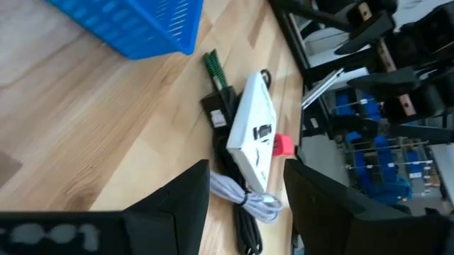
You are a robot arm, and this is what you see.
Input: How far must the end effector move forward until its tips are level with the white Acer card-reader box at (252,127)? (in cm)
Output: 13.0cm
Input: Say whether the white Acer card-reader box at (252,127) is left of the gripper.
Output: No
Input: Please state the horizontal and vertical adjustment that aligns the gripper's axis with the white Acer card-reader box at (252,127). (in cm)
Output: Right 1.5cm, down 2.5cm
